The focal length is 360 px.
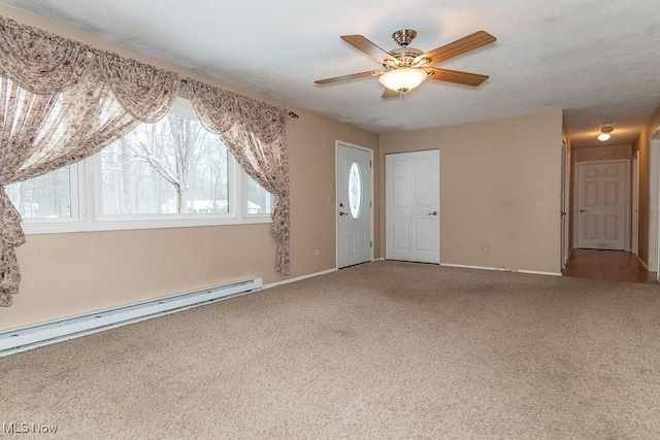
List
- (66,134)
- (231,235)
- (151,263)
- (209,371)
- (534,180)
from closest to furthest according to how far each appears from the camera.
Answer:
(209,371)
(66,134)
(151,263)
(231,235)
(534,180)

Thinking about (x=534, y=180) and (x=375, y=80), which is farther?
(x=534, y=180)

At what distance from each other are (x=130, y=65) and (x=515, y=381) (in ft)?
12.7

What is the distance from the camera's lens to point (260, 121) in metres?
4.46

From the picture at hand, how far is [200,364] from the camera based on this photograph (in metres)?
2.40

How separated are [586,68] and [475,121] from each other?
226 centimetres

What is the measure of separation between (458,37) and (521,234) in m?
3.73

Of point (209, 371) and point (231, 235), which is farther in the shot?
point (231, 235)

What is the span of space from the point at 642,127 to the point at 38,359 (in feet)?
29.5

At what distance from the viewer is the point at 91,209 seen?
310 cm

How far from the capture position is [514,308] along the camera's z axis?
12.0 feet

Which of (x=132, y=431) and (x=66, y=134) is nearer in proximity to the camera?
(x=132, y=431)

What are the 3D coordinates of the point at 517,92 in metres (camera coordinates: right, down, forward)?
(2.36, -1.61, 4.50)

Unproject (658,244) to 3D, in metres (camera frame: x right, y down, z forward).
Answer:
(4.74, 0.36, 5.15)

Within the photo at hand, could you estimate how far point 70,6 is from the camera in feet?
8.59

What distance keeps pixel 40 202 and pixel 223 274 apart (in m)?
1.88

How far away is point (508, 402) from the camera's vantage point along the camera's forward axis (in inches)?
75.6

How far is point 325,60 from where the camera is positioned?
3.54m

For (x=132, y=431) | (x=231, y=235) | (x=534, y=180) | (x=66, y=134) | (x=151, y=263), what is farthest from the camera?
(x=534, y=180)

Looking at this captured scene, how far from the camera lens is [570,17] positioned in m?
2.74

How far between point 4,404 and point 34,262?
4.00 feet

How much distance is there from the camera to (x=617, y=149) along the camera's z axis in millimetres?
8359

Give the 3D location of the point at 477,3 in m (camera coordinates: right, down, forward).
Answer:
(1.07, -1.57, 2.58)
